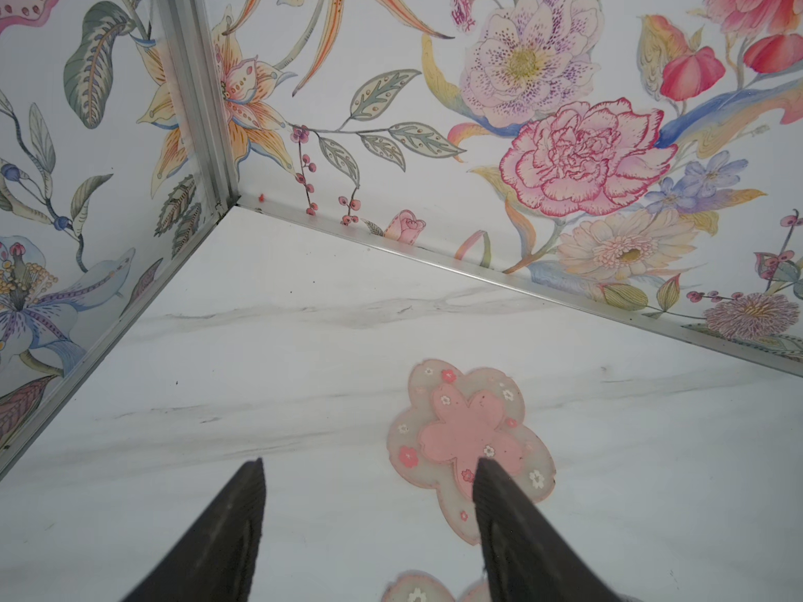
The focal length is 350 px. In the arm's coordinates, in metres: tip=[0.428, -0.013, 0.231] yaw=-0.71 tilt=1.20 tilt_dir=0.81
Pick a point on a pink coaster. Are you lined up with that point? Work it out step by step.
Pink coaster: pixel (460, 424)
Going straight down, the gripper lands at: (331, 567)
Gap right in the picture ≈ 0.116 m
Gap up in the picture ≈ 0.104 m
Picture right, in the arm's axes = (cos(yaw), sin(yaw)) = (cos(-0.71), sin(-0.71)) = (0.758, -0.652)
Picture up, in the arm's axes = (-sin(yaw), cos(yaw)) = (0.652, 0.758)
Move = gap right × picture right + gap up × picture up = 0.116 × (0.758, -0.652) + 0.104 × (0.652, 0.758) = (0.156, 0.003) m
Target = tip + move = (0.428, -0.013) + (0.156, 0.003) = (0.584, -0.010) m
Length of the move = √(0.156² + 0.003²) = 0.156 m
Lined up (within 0.02 m)? 0.156 ≥ 0.02, so no
